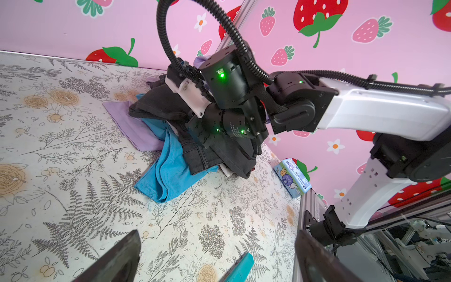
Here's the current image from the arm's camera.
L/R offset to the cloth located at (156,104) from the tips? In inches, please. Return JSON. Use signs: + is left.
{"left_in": 5.5}
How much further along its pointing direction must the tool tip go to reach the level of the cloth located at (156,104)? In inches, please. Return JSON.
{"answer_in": 11.9}
